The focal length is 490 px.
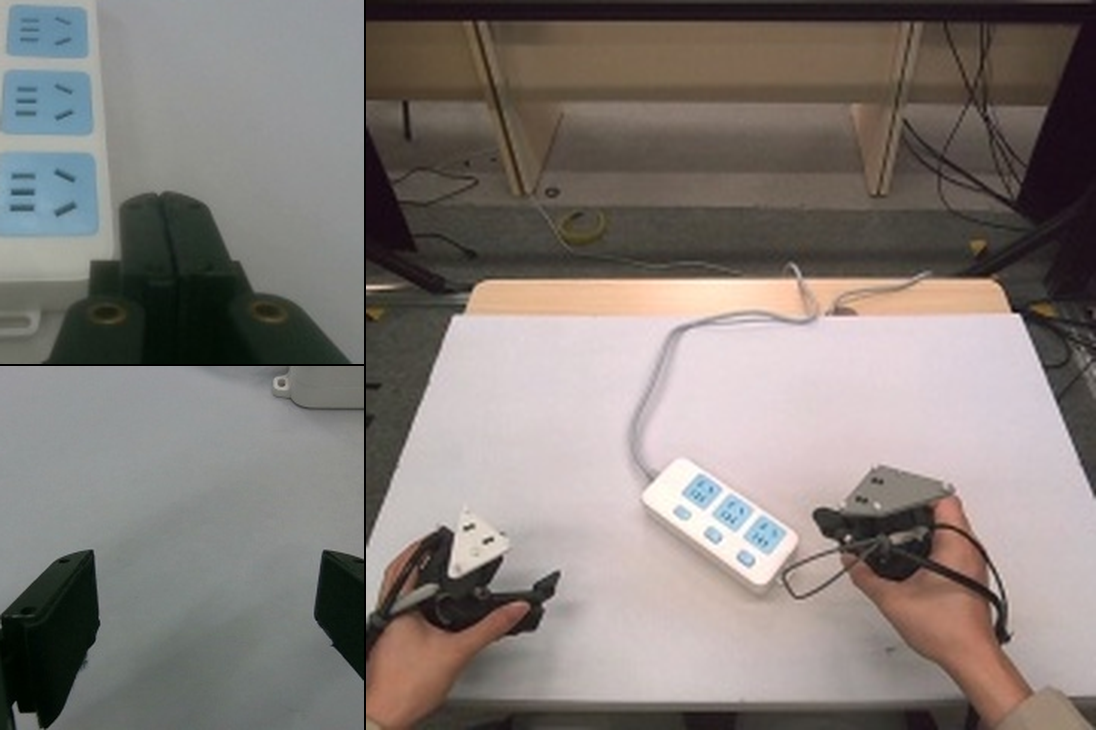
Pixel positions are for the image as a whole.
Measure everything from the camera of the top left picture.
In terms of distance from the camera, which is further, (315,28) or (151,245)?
(315,28)

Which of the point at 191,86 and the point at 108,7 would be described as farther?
the point at 108,7

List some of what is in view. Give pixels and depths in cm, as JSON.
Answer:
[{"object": "power strip", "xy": [5, 122], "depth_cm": 17.4}]

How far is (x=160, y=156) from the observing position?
0.718ft

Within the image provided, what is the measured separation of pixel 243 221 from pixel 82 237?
0.079 metres

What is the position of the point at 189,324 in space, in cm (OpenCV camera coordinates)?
(0.1, 2.4, 8.2)

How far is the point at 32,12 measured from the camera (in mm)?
212

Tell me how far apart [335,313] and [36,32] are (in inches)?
6.56

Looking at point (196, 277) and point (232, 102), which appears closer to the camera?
point (196, 277)

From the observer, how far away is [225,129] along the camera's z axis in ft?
0.776

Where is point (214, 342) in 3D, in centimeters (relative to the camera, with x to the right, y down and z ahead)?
(0.5, 2.7, 8.1)

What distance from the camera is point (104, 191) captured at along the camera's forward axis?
0.548 ft

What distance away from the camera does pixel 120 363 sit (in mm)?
62

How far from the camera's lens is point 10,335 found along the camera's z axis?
0.156 metres

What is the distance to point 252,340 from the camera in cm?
6.8

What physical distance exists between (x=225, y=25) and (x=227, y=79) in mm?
42

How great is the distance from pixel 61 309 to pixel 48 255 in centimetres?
2.4

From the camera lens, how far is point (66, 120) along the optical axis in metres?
0.181
